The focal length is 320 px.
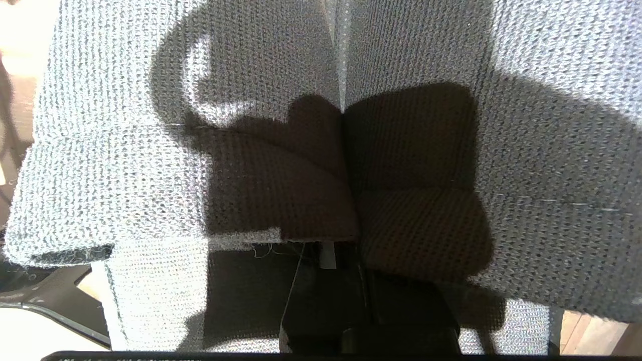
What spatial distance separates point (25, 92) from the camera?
411 mm

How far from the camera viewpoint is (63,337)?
0.24 m

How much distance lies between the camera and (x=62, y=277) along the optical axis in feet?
0.84
